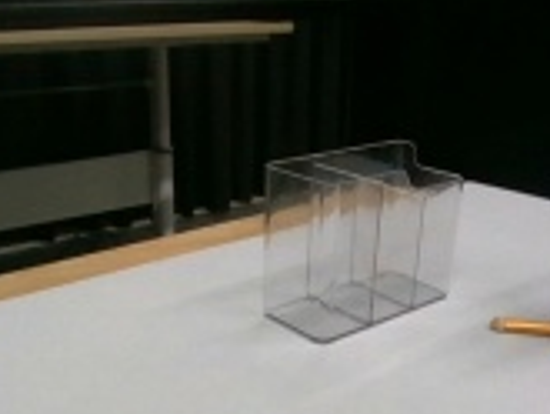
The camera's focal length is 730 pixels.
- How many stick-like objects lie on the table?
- There is one, partly in view at the right edge.
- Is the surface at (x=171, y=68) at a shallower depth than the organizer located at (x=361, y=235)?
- Nope.
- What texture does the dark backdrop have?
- It has vertical folds, like a pleated curtain.
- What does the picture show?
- A clear, divided plastic organizer stands on a white tabletop with wooden edging, with the end of an orange-brown stick-like object at the right and a dark curtain behind.
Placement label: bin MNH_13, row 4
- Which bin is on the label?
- Bin MNH_13
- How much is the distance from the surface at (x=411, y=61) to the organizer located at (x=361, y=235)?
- Around 4.2 ft.
